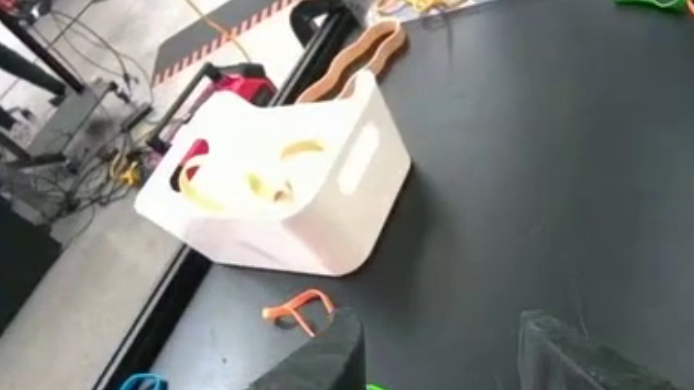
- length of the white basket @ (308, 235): 22.5 cm
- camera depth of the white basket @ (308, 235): 39.3 cm
